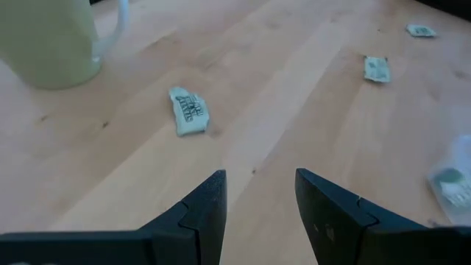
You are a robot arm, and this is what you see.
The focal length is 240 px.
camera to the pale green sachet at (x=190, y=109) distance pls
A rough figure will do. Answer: 9 inches
